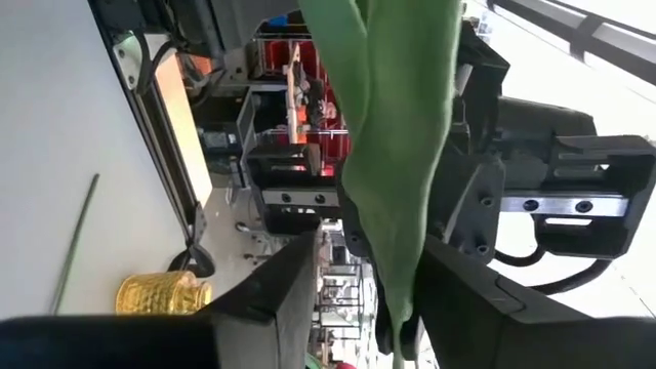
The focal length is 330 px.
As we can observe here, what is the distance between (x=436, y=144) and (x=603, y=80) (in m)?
3.009

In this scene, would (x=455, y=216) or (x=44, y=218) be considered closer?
(x=455, y=216)

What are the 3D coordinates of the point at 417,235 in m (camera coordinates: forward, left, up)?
(0.085, -0.023, -0.013)

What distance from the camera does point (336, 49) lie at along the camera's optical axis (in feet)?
0.258

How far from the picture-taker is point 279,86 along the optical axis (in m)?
3.057

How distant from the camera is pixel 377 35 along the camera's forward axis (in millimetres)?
69

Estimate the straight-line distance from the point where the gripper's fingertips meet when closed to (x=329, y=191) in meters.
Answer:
0.074

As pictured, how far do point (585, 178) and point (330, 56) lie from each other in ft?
0.456

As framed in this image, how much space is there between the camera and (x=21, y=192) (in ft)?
0.897

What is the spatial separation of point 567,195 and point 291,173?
0.134 metres

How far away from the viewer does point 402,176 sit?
8.0cm

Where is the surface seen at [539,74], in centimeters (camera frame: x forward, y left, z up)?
(272.9, -174.8, 93.0)

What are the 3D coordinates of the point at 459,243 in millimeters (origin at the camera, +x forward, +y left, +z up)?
(150, -59, -26)

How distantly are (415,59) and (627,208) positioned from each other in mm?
139

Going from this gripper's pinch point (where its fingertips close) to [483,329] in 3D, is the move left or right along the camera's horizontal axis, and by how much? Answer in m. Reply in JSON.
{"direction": "right", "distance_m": 0.019}

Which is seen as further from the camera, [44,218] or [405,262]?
[44,218]

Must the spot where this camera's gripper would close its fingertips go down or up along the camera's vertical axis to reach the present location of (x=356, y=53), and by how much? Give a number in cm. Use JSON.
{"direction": "up", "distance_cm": 4.9}

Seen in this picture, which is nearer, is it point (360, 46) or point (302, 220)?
point (360, 46)

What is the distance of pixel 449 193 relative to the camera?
0.447ft

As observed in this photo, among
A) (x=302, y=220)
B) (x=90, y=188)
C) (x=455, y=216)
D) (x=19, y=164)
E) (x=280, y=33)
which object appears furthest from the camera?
(x=280, y=33)

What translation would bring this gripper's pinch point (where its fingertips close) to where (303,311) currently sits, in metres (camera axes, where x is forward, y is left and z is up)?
(-0.023, 0.017, -0.014)

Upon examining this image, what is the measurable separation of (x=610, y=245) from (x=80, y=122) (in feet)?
1.425

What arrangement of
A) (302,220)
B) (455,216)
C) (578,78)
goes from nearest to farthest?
1. (455,216)
2. (302,220)
3. (578,78)

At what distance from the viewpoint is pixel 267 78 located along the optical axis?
330.5 centimetres

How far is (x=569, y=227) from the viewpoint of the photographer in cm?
16.4

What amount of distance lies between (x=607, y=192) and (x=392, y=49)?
0.454 feet

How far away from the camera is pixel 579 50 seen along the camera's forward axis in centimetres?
196.8
